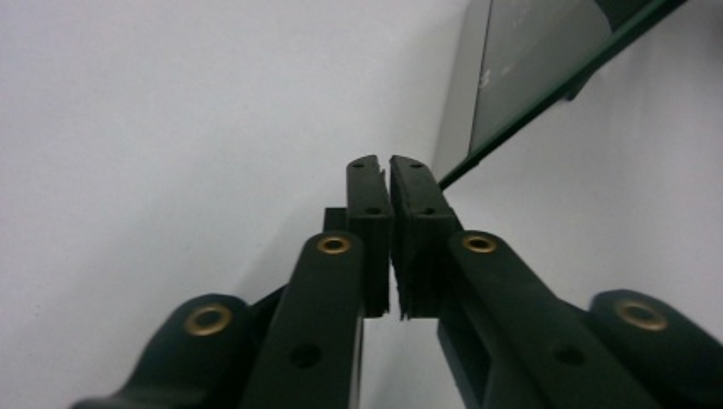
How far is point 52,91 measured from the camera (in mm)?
161

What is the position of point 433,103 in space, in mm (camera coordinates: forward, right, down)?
(200, 39, -55)

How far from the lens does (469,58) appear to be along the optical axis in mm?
227

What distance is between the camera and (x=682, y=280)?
6.69 inches

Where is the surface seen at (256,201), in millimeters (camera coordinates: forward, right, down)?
(151, -43, -1)

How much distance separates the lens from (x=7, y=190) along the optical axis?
136mm

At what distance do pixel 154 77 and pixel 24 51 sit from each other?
57mm

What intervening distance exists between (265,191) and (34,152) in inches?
3.56

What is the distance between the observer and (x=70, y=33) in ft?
0.589

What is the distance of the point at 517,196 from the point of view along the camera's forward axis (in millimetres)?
177

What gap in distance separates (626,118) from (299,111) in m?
0.198

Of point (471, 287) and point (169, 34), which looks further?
point (169, 34)

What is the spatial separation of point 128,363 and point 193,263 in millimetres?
36

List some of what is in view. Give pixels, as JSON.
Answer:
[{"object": "black stand", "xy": [546, 77]}]

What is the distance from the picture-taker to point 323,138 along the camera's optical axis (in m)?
0.174

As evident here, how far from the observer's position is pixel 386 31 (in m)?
0.225

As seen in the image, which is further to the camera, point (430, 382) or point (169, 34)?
point (169, 34)

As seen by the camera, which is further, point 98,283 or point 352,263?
point 98,283
